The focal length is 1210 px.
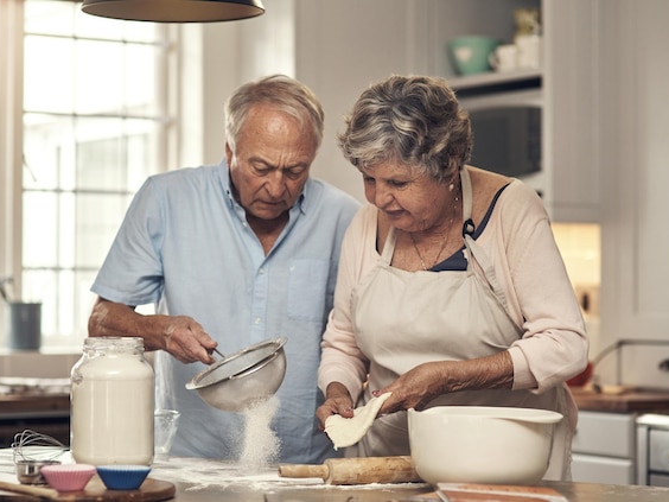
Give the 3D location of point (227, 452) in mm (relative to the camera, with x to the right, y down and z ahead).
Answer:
(-229, 430, 2579)

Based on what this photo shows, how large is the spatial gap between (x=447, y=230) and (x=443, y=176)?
0.14 m

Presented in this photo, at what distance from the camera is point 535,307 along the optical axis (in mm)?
2204

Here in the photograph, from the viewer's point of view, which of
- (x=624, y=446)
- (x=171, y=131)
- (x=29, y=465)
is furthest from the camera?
(x=171, y=131)

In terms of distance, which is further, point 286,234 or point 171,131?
point 171,131

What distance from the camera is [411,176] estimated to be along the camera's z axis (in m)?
2.24

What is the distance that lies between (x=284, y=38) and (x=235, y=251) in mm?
2093

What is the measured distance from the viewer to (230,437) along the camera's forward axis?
2.58m

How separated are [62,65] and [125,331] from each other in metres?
2.61

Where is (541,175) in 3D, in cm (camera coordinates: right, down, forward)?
(74, -27, 432)

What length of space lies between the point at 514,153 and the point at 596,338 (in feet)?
2.50

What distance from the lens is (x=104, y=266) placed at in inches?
104

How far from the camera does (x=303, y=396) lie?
8.54 ft

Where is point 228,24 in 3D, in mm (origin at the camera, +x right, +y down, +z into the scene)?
(-426, -910, 4857)

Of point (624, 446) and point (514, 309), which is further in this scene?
point (624, 446)

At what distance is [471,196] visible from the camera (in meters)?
2.34

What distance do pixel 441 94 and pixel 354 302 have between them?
44cm

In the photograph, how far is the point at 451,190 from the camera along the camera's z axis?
2318 mm

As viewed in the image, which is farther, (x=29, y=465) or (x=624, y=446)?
(x=624, y=446)

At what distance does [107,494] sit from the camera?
175cm

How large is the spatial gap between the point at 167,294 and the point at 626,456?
1847mm

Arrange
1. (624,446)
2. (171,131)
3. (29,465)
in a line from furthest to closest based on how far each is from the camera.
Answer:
(171,131)
(624,446)
(29,465)

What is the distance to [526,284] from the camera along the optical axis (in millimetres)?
2215
